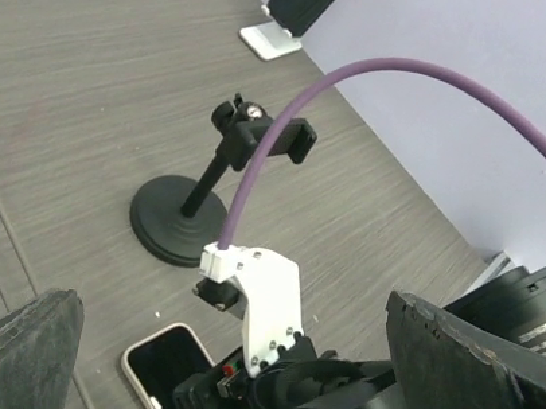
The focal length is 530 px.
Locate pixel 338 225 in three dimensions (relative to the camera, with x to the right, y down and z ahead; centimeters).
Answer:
(8.5, 2.8, 70.0)

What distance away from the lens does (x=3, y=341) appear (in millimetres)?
99

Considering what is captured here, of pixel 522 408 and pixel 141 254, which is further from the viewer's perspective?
pixel 141 254

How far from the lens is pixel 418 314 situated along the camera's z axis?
0.125 meters

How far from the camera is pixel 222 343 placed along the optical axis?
1.675ft

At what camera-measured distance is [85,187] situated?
53.6 cm

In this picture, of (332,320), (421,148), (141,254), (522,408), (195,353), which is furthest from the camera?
(421,148)

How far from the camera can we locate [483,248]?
2.879 ft

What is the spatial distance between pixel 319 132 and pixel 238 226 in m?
0.254

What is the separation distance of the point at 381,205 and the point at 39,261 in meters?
0.482

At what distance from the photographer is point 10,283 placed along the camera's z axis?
1.444ft

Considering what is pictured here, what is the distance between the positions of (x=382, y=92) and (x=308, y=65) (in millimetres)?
130

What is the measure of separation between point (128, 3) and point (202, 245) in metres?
0.404

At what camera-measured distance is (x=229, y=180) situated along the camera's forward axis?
646 millimetres

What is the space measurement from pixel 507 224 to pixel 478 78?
9.00 inches

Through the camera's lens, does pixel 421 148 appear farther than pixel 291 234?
Yes

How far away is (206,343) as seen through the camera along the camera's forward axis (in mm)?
502

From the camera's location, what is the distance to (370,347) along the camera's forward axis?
1.983ft

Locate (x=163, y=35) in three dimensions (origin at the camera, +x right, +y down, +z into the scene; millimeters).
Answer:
(-154, -236, 746)

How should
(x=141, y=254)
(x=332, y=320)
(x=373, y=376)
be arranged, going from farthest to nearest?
(x=332, y=320) > (x=141, y=254) > (x=373, y=376)

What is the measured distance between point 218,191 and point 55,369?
0.504 meters

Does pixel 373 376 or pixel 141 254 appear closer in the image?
pixel 373 376

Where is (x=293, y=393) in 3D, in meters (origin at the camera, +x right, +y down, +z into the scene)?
(0.011, 0.105, 0.287)
